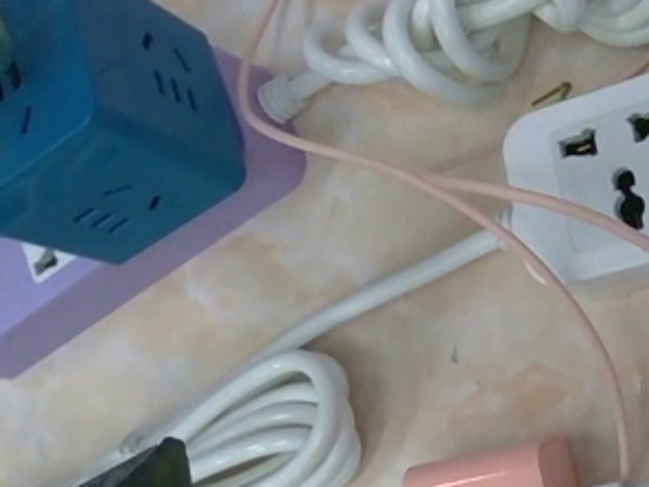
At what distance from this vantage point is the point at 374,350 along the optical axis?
0.30 metres

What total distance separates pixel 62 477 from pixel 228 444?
98 mm

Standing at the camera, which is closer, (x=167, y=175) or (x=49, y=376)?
(x=167, y=175)

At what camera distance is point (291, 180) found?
326 millimetres

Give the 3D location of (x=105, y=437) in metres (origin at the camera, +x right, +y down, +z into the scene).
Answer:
(-0.078, 0.072, 0.359)

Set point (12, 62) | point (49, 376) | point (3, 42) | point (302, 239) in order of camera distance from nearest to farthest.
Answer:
point (3, 42) < point (12, 62) < point (302, 239) < point (49, 376)

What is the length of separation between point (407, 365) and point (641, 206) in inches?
3.73

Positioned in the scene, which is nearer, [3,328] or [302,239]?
[302,239]

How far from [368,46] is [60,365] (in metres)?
0.18

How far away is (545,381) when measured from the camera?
27.1 cm

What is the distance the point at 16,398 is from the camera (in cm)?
38.6

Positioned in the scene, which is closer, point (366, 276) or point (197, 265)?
point (366, 276)

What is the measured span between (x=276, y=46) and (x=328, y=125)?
0.04 metres

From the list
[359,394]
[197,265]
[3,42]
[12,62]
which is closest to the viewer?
[3,42]

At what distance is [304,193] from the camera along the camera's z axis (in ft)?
1.07

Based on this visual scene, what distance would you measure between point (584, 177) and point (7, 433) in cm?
25.4

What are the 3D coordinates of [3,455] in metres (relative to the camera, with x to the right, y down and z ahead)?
(-0.122, 0.083, 0.386)

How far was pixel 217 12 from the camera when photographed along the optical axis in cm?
35.9

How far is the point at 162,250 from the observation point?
1.102 ft

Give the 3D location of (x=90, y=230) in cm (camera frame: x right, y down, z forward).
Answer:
(-6.6, -0.3, 29.1)

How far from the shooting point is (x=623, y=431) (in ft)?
0.80

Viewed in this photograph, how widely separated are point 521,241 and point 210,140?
0.318 ft

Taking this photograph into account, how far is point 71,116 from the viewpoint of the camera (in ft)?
0.83
